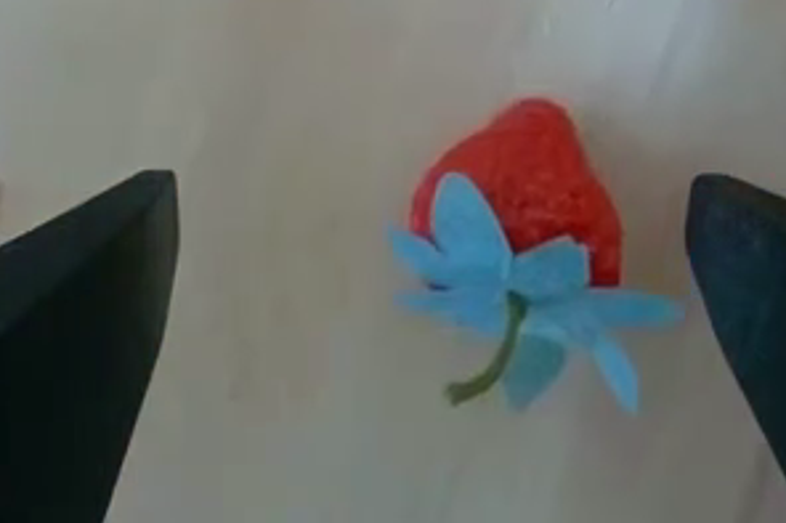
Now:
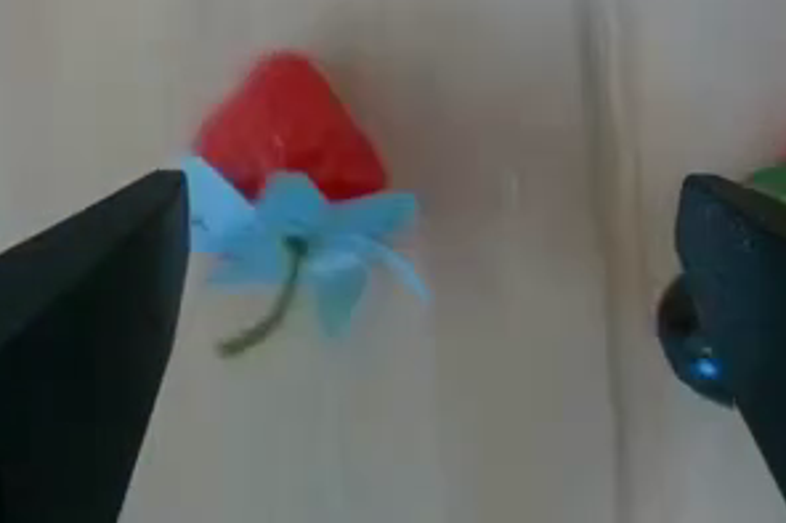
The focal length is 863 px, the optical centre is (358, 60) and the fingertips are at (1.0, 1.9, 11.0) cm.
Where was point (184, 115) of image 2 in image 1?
[424, 131]
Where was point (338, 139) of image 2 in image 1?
[593, 216]
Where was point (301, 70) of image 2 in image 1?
[563, 127]
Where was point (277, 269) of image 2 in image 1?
[497, 320]
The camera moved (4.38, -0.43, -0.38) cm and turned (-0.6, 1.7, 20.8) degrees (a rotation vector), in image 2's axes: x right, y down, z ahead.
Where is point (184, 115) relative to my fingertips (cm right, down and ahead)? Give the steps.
Same point in image 1: (424, 131)
Lens distortion: small
Without the rotation = (424, 131) rotated by (0.6, -1.7, -20.8) degrees = (418, 99)
Parallax in x = 418 - 184 = 234 px
Pixels from centre = 418 - 358 = 60 px
Depth = (focal length * move right - pixels from centre * move ahead) / parallax = (863 * 4.38 - 60 * (-0.38)) / 234 = (3779.94 - (-22.8)) / 234 = 3802.74 / 234 = 16.3 cm
Right of the camera = (x - centre x) * depth / focal length = (184 - 358) * 16.3 / 863 = -3.3 cm
Down from the camera = (y - centre y) * depth / focal length = (115 - 60) * 16.3 / 863 = 1.0 cm
Offset = (right, down, depth) - fingertips = (-3.3, 1.0, 16.3) - (1.0, 1.9, 11.0) = (-4.3, -0.9, 5.3) cm
Between the fingers? no
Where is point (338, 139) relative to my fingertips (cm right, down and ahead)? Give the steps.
Same point in image 1: (593, 216)
Lens distortion: small
Without the rotation = (593, 216) rotated by (0.6, -1.7, -20.8) degrees = (604, 118)
Parallax in x = 604 - 338 = 266 px
Pixels from centre = 604 - 358 = 246 px
Depth = (focal length * move right - pixels from centre * move ahead) / parallax = (863 * 4.38 - 246 * (-0.38)) / 266 = (3779.94 - (-93.48)) / 266 = 3873.42 / 266 = 14.6 cm
Right of the camera = (x - centre x) * depth / focal length = (338 - 358) * 14.6 / 863 = -0.3 cm
Down from the camera = (y - centre y) * depth / focal length = (139 - 60) * 14.6 / 863 = 1.3 cm
Offset = (right, down, depth) - fingertips = (-0.3, 1.3, 14.6) - (1.0, 1.9, 11.0) = (-1.3, -0.6, 3.6) cm
Between the fingers? no
